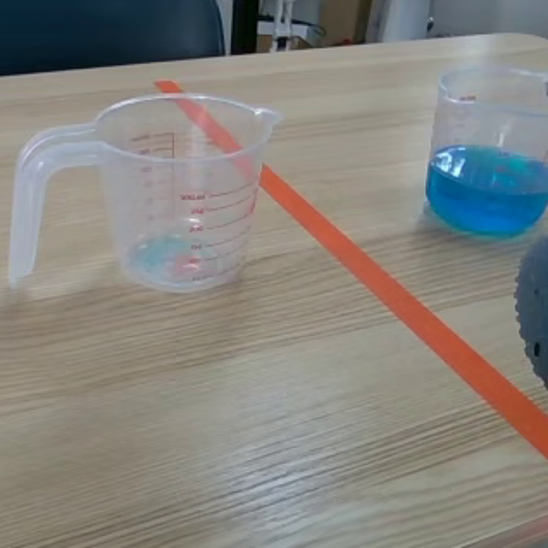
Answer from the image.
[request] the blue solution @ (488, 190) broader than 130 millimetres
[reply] nope
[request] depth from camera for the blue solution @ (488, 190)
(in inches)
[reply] It's roughly 16.3 inches from the lens.
